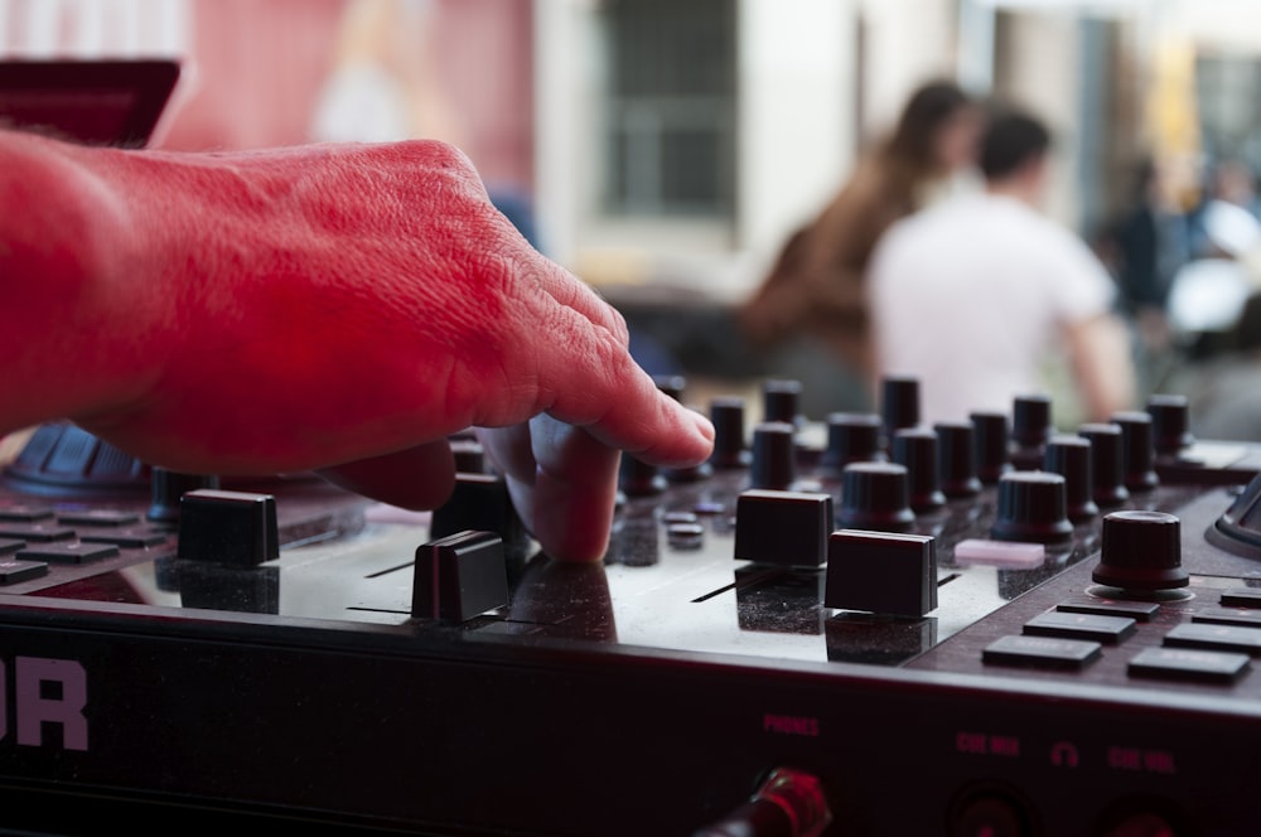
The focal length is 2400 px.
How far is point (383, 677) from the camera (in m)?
0.388
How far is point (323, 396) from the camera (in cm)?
38.4
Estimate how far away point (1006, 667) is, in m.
0.366
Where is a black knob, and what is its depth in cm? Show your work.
Position in the image: (228, 527)
Opposite edges: (179, 523), (278, 532)
Span in the image = √((278 - 179)² + (532 - 523)²) = 99 px
Physical span ≈ 1.8 cm
Depth = focal length · physical span / span in the image = 2400 · 1.8 / 99 = 43.6 cm
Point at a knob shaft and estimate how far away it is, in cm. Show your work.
Position in the image: (1141, 552)
Opposite edges: (1102, 543), (1180, 561)
Span in the image = √((1180 - 1102)² + (561 - 543)²) = 80 px
Physical span ≈ 1.4 cm
Depth = focal length · physical span / span in the image = 2400 · 1.4 / 80 = 42.0 cm
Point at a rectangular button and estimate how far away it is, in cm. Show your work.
Position in the image: (1042, 652)
Opposite edges: (981, 652), (1098, 653)
Span in the image = √((1098 - 981)² + (653 - 652)²) = 117 px
Physical span ≈ 1.8 cm
Depth = focal length · physical span / span in the image = 2400 · 1.8 / 117 = 36.9 cm
